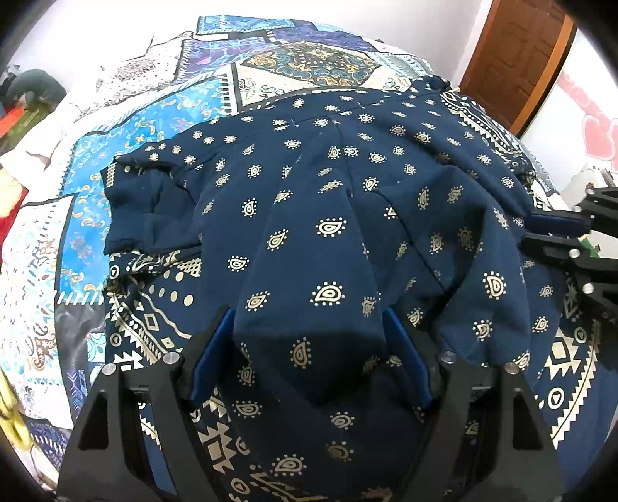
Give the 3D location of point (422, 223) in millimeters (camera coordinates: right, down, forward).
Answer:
(59, -13, 114)

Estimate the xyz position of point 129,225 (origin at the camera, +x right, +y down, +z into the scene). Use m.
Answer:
(-0.163, -0.020, 0.166)

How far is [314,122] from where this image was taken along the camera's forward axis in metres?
0.17

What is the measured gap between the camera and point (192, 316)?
0.450 ft

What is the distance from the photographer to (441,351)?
7.0cm

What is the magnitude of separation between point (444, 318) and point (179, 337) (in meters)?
0.16

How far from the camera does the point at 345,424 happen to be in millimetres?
81

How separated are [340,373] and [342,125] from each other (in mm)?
169

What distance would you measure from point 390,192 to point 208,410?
0.17 metres

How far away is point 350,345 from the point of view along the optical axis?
86mm

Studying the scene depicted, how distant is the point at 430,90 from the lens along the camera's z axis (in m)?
0.20

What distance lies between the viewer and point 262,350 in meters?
0.09

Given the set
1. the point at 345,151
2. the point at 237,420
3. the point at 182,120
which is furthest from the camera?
the point at 182,120

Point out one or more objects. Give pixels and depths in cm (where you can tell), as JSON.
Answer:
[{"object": "patchwork bedspread", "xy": [154, 115], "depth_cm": 22.3}, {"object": "wooden door", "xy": [514, 58]}, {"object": "navy garment", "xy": [328, 232], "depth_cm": 10.3}]

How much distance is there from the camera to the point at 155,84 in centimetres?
28.2

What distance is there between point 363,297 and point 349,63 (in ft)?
1.09

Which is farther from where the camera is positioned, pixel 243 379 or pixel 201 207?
pixel 201 207

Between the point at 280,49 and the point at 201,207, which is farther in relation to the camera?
the point at 280,49
